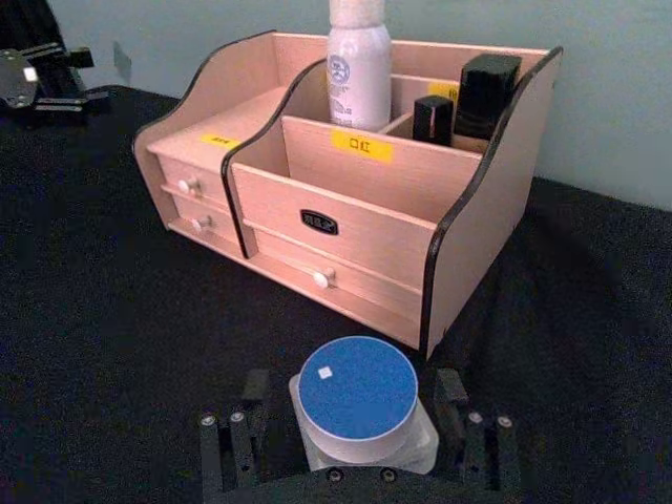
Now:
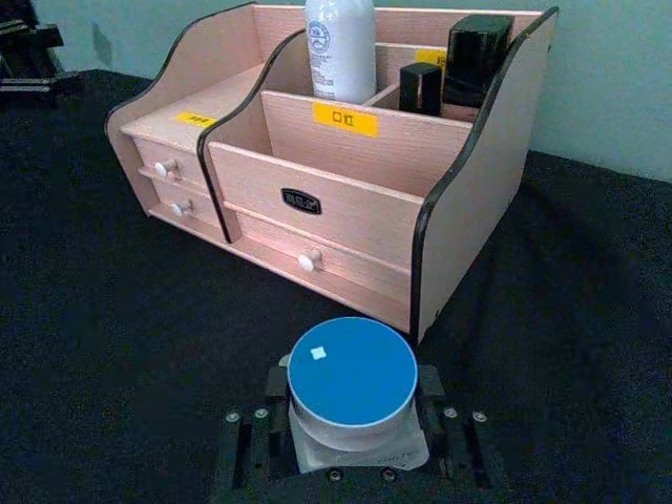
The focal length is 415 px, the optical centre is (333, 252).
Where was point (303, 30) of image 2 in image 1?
[323, 61]
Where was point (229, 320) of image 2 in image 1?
[246, 332]
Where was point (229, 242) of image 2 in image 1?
[246, 257]
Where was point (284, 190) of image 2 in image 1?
[302, 211]
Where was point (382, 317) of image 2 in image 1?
[392, 333]
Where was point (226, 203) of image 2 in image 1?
[245, 220]
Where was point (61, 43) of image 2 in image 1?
[91, 65]
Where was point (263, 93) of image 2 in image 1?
[283, 118]
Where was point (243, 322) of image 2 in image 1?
[259, 335]
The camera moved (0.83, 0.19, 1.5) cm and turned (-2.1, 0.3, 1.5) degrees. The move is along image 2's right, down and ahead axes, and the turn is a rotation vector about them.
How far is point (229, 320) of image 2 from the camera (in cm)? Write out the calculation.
In image 1: (246, 332)
Lens distortion: small
Corrected for the turn = (246, 332) rotated by (2.1, -0.3, -1.5) degrees = (246, 319)
Shift in x = 246 - 229 = 17 px
Pixels from centre = 246 - 333 = -87 px
Depth = (focal length * move right - pixels from centre * move ahead) / shift = (415 * 0.83 - (-87) * 1.5) / 17 = (344.45 - (-130.5)) / 17 = 474.95 / 17 = 27.9 cm
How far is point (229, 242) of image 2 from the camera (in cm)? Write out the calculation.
In image 1: (246, 257)
Lens distortion: small
Corrected for the turn = (246, 257) rotated by (2.1, -0.3, -1.5) degrees = (244, 244)
Shift in x = 244 - 229 = 15 px
Pixels from centre = 244 - 333 = -89 px
Depth = (focal length * move right - pixels from centre * move ahead) / shift = (415 * 0.83 - (-89) * 1.5) / 15 = (344.45 - (-133.5)) / 15 = 477.95 / 15 = 31.9 cm
